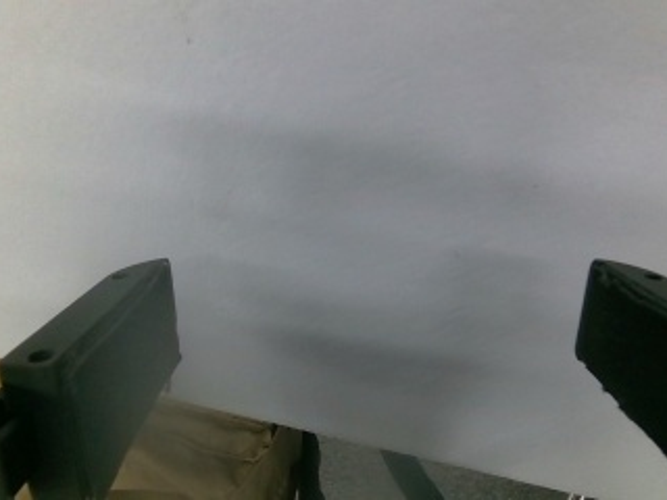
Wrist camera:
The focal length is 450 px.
Depth of the spot at (605, 407) from the viewer?
Options: 0.145 m | 0.100 m | 0.212 m
0.145 m

Please report the distance between the lens and the spot at (92, 228).
Options: 0.473 m | 0.126 m | 0.244 m
0.126 m

At what distance from the camera does the spot at (228, 234) appear?
Options: 0.039 m | 0.058 m | 0.085 m | 0.126 m
0.126 m

What depth does the camera see the spot at (499, 163) at?
Options: 0.555 m | 1.193 m | 0.259 m | 0.120 m
0.120 m

How far back from the lens is the spot at (184, 142)?
Options: 0.118 m | 0.070 m
0.118 m

Looking at this photo, what's the depth of the spot at (442, 121)?
Options: 0.061 m | 0.117 m
0.117 m

